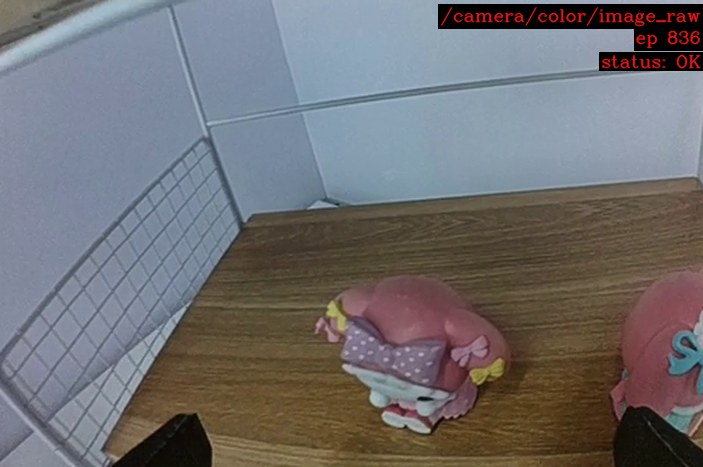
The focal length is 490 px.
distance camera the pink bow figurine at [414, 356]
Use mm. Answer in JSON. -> {"value_mm": 127}
